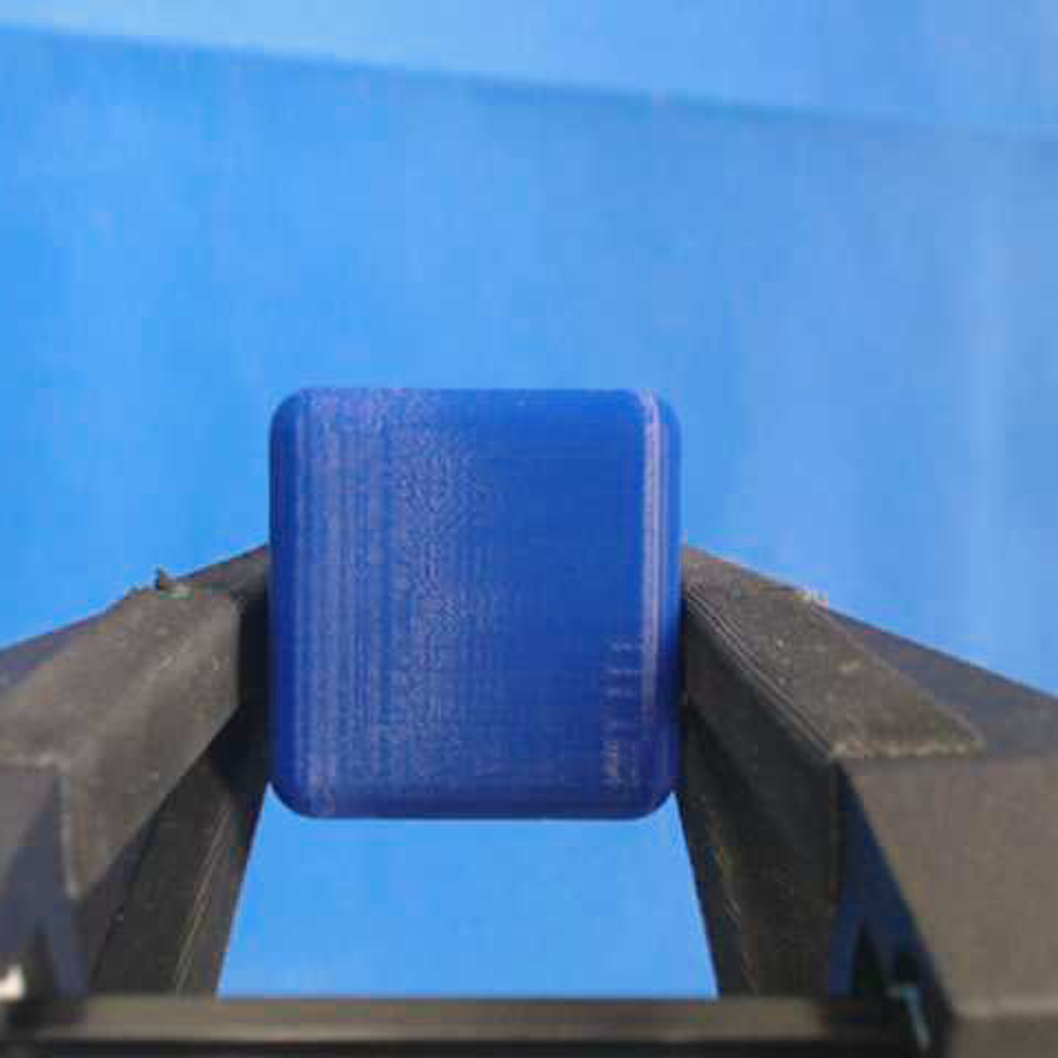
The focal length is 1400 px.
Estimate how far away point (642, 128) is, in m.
0.351
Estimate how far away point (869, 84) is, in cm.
35.4
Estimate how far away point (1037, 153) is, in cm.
35.6
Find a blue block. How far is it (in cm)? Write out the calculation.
Pixel: (472, 545)
Edges: (473, 391), (473, 816)
Apparent size = 816 - 391 = 425 px
Physical size: about 3.9 cm
Distance from the camera = focal length * physical size / apparent size = 1400 * 3.9 / 425 = 12.8 cm
